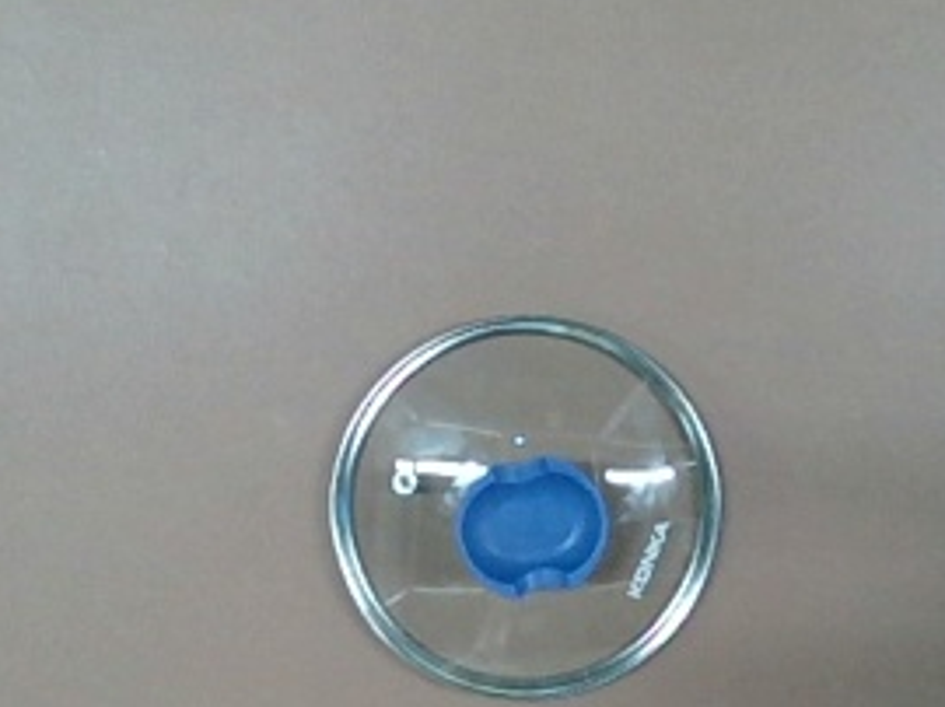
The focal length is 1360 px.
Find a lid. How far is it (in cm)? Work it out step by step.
Position in the image: (526, 509)
Endpoints: (334, 505), (719, 505)
Size in pixels = 719 - 334 = 385 px
True size ~ 17.3 cm
Distance = focal length * true size / size in pixels = 1360 * 17.3 / 385 = 61.1 cm
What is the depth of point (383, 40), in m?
0.580
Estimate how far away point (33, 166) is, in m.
0.585
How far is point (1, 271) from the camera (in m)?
0.591
